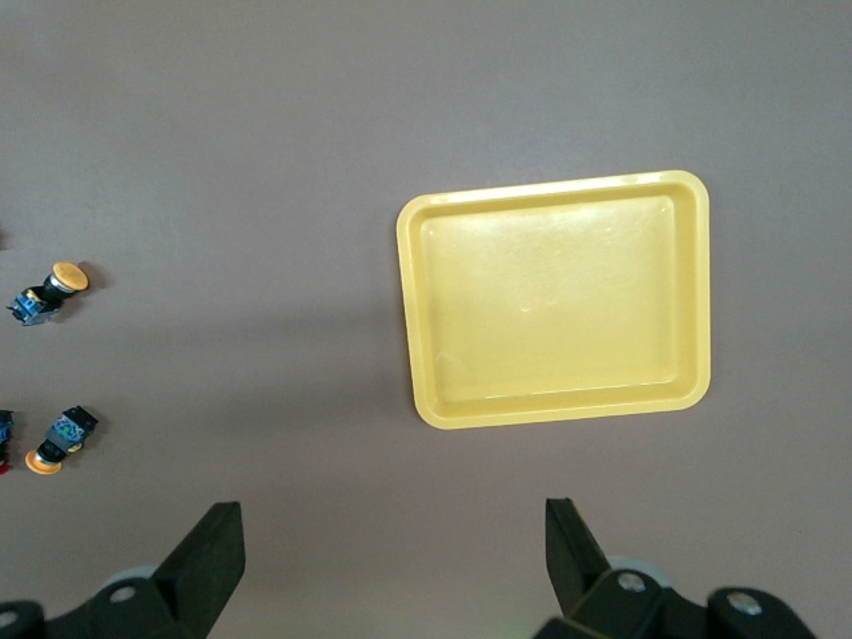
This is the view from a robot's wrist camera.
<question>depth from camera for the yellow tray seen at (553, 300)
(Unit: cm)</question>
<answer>59.0cm</answer>
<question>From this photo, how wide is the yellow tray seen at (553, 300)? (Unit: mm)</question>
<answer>336mm</answer>
